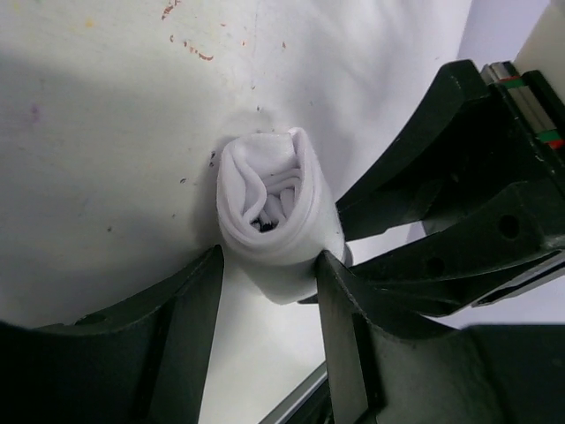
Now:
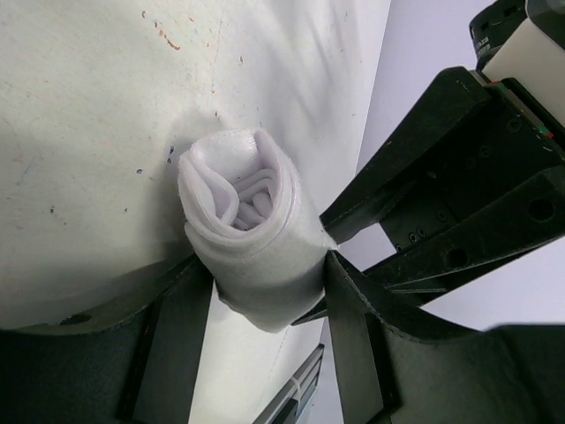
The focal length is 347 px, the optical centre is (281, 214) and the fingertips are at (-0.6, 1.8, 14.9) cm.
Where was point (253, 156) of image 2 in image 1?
[288, 157]
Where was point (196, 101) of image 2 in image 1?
[235, 102]
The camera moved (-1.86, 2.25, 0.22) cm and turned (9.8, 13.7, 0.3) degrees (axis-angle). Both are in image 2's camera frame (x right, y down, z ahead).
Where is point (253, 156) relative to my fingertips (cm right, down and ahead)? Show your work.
Match in image 1: (288, 157)
Lens distortion: small
Corrected for the turn = (288, 157) rotated by (-9.8, -13.7, -0.3) degrees = (204, 217)
Parallax in y = 217 − 156 = 61 px
Pixels from centre = 217 − 214 = 3 px
Depth = (focal length × move down − pixels from centre × move ahead) / parallax = (347 × 2.25 − 3 × 0.22) / 61 = (780.75 − 0.66) / 61 = 780.09 / 61 = 12.8 cm
Right of the camera = (x − centre x) × depth / focal length = (253 − 281) × 12.8 / 347 = -1.0 cm
Down from the camera = (y − centre y) × depth / focal length = (156 − 214) × 12.8 / 347 = -2.1 cm
From the fingertips = (right, down, depth) − fingertips = (-1.0, -2.1, 12.8) − (-0.6, 1.8, 14.9) = (-0.4, -3.9, -2.1) cm
Between the fingers? no
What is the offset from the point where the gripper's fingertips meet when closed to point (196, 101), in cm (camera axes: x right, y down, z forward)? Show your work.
Match in image 1: (235, 102)
Lens distortion: small
Corrected for the turn = (235, 102) rotated by (-9.8, -13.7, -0.3) degrees = (149, 161)
Parallax in y = 161 − 101 = 60 px
Pixels from centre = 161 − 214 = -53 px
Depth = (focal length × move down − pixels from centre × move ahead) / parallax = (347 × 2.25 − (-53) × 0.22) / 60 = (780.75 − (-11.66)) / 60 = 792.41 / 60 = 13.2 cm
Right of the camera = (x − centre x) × depth / focal length = (196 − 281) × 13.2 / 347 = -3.2 cm
Down from the camera = (y − centre y) × depth / focal length = (101 − 214) × 13.2 / 347 = -4.3 cm
From the fingertips = (right, down, depth) − fingertips = (-3.2, -4.3, 13.2) − (-0.6, 1.8, 14.9) = (-2.6, -6.1, -1.7) cm
Between the fingers? no
